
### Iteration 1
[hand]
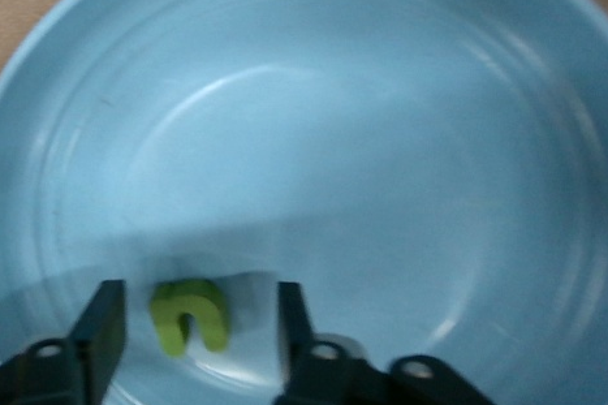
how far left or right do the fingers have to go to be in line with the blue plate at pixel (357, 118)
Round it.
right: 5 cm

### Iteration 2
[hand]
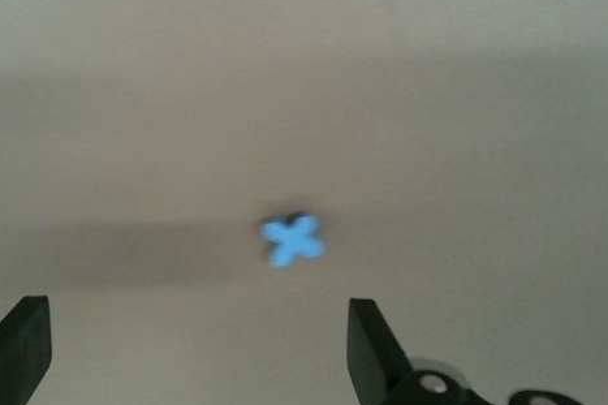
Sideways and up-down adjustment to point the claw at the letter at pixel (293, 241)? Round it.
right: 4 cm, then up: 0 cm
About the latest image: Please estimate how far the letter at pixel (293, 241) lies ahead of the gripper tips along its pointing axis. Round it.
8 cm
